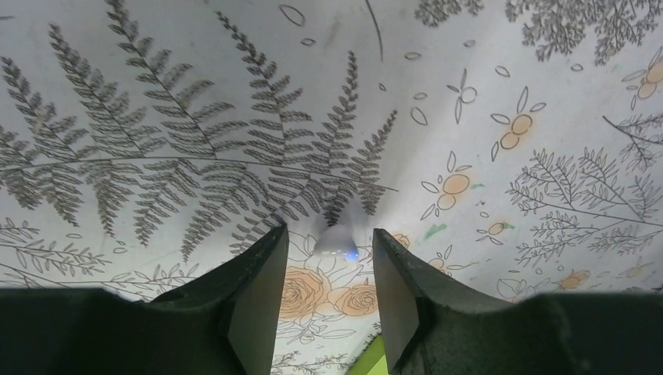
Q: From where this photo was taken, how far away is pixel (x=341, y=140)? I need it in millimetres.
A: 131 mm.
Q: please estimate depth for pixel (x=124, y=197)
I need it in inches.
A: 5.0 in.
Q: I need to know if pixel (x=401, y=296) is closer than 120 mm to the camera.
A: Yes.
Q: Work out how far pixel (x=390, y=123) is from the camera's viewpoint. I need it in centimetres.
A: 13.1 cm.
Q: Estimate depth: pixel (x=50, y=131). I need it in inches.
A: 4.3 in.
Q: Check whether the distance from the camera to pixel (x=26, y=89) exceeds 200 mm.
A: No.
